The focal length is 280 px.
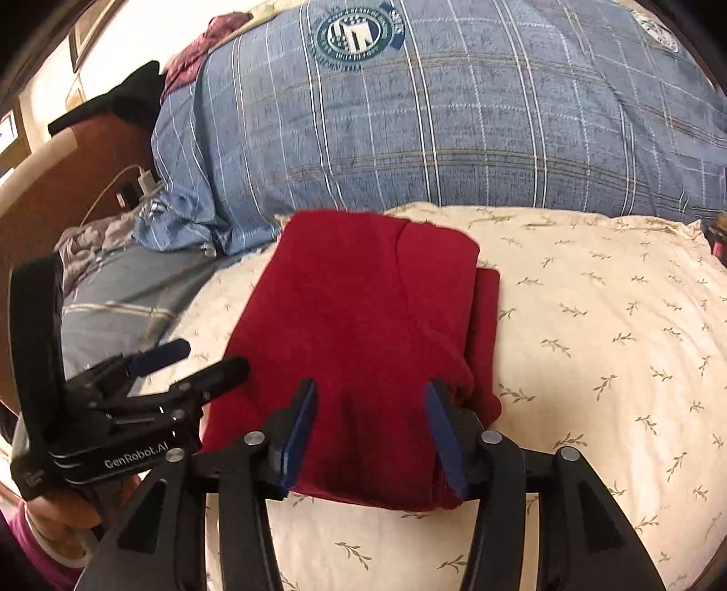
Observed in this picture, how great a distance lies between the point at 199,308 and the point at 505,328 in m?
0.397

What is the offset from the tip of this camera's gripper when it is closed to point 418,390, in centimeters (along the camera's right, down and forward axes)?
(2.4, 0.4, 0.6)

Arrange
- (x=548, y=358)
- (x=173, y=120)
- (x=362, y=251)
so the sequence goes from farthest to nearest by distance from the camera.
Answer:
(x=173, y=120) > (x=362, y=251) > (x=548, y=358)

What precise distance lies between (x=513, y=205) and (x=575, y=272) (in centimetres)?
16.1

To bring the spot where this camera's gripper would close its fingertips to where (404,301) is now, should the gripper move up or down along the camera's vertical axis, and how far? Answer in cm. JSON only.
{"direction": "up", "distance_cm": 4.2}

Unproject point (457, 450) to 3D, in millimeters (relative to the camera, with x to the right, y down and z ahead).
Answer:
(26, 42, 73)

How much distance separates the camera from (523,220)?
310 mm

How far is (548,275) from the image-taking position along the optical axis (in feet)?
0.767

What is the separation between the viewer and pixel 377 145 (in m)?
0.345

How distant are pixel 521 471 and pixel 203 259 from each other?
1.830 feet

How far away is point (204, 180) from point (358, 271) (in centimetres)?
43.0

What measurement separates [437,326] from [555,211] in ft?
0.989

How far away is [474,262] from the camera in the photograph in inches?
7.66

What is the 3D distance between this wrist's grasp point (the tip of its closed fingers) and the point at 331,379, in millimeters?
33

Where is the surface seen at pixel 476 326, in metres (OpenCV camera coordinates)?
(0.074, 0.011, 0.182)

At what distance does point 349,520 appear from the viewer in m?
0.140

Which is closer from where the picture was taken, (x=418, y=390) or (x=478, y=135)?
(x=418, y=390)

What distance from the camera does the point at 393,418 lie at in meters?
0.130

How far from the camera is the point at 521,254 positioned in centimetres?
26.7

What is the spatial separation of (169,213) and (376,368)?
552 mm

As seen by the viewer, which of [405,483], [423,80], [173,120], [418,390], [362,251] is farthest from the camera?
[173,120]

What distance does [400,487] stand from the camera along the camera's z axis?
108 mm

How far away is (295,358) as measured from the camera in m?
0.168

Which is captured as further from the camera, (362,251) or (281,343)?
(362,251)

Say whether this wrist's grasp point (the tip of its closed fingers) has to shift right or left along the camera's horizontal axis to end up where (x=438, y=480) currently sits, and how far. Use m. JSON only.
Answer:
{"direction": "right", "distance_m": 0.030}

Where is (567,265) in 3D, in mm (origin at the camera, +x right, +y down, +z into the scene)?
(205, -47, 235)
